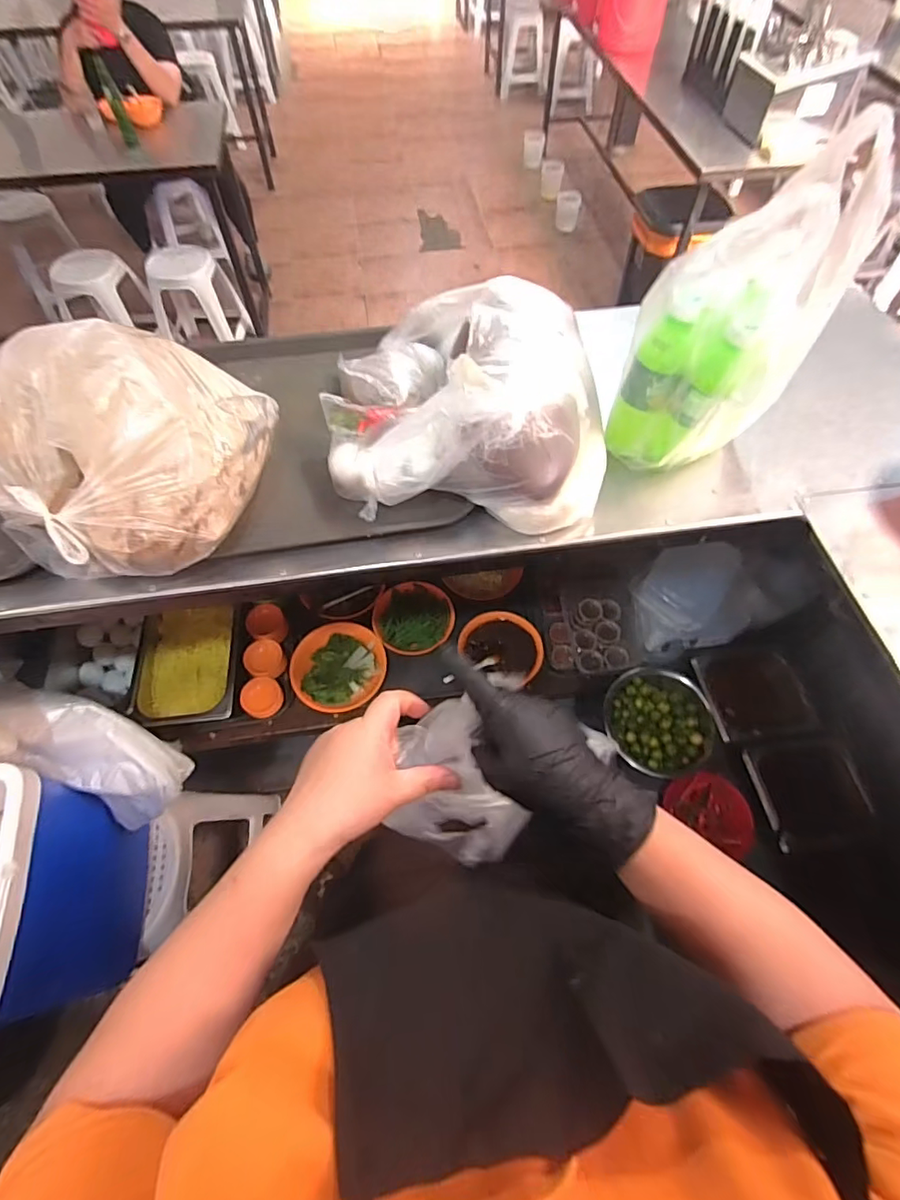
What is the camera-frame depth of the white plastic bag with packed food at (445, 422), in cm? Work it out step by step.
Edges: (322, 406), (600, 406)
Real size across the line of sight ≈ 30.0 cm
Size in the image = 600 − 322 = 278 px
Focal length ≈ 530 px
Depth = focal length × real size ÷ size in the image = 530 × 30.0 ÷ 278 = 57.2 cm
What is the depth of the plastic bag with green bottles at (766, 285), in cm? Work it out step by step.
Edges: (880, 104), (634, 469)
Real size across the line of sight ≈ 43.3 cm
Size in the image = √((880 − 634)² + (469 − 104)²) = 440 px
Depth = focal length × real size ÷ size in the image = 530 × 43.3 ÷ 440 = 52.2 cm
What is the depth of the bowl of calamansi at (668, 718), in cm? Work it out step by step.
Edges: (662, 670), (662, 782)
Real size across the line of sight ≈ 19.9 cm
Size in the image = 782 − 670 = 112 px
Depth = focal length × real size ÷ size in the image = 530 × 19.9 ÷ 112 = 94.2 cm
